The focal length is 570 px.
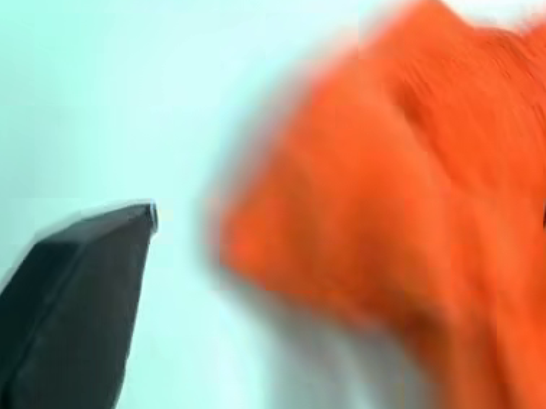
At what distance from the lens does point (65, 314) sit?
0.07m

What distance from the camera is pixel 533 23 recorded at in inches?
9.81

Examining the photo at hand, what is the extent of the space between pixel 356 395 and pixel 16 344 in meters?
0.10

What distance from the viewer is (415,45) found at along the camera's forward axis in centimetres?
20.2

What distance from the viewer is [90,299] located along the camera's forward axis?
76 mm

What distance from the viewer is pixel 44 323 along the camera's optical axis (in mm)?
65

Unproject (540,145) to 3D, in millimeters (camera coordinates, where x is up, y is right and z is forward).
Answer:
(21, 97, 201)

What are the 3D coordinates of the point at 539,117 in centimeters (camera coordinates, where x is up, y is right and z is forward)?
(3.3, 10.2, 21.1)

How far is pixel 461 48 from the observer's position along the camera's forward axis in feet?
0.71

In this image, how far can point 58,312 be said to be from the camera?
0.221 feet

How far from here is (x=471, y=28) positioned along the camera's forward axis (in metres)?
0.23

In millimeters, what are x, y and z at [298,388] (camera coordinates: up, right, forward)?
(-46, 7, 145)

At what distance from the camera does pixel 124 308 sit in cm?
9.0
